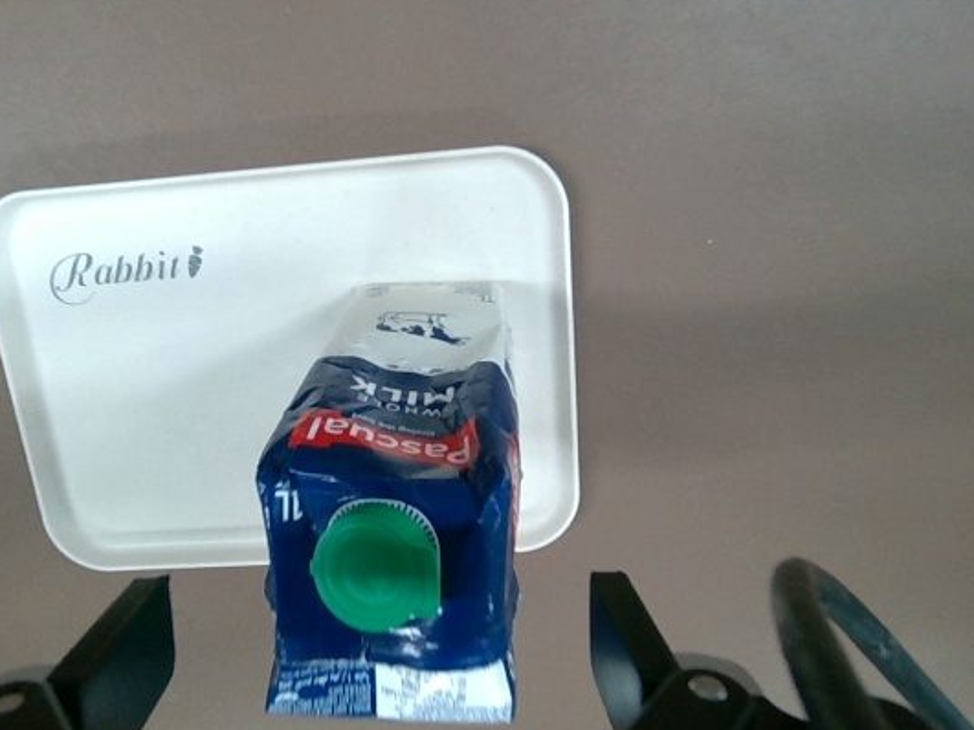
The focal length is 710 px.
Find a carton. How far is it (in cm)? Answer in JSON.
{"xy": [397, 527], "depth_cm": 17.3}
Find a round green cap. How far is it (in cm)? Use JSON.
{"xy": [373, 567], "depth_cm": 17.2}
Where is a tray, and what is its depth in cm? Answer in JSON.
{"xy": [131, 417], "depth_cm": 38.8}
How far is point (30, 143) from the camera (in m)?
0.358
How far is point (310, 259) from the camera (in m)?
0.362
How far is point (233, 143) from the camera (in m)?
0.354
